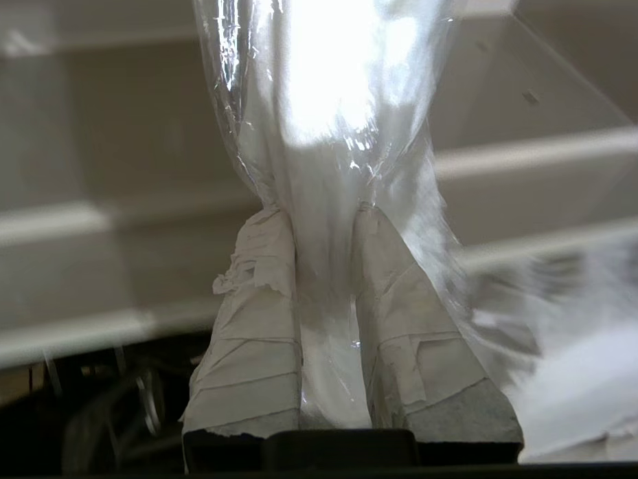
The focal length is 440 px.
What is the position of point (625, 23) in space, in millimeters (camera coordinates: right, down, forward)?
(182, -129, 277)

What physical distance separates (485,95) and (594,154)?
0.070 m

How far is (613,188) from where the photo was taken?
0.835 feet

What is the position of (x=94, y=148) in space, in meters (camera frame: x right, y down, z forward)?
(-0.118, -0.048, 0.223)

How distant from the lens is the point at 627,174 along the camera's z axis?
0.262m

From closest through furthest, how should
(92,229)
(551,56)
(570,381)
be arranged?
(92,229) → (551,56) → (570,381)

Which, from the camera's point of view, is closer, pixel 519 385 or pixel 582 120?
pixel 582 120

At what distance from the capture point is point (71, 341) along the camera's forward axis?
17.4 centimetres

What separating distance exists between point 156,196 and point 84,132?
63 millimetres

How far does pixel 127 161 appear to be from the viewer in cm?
22.1

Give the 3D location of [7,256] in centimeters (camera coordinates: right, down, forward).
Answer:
(-14.1, 0.8, 18.9)

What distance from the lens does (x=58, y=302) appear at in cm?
18.1

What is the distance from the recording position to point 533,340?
2.108ft

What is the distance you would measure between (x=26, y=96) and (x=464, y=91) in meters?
0.262

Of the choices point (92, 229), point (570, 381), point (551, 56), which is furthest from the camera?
point (570, 381)

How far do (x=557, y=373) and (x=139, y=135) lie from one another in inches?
25.71

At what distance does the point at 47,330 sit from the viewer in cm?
17.5

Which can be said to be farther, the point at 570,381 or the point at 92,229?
the point at 570,381

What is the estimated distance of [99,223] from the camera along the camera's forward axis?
0.664 feet

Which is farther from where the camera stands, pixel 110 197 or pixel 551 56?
pixel 551 56

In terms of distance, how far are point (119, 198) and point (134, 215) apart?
11mm

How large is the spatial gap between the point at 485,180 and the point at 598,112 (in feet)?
0.311

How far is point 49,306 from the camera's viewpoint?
180mm
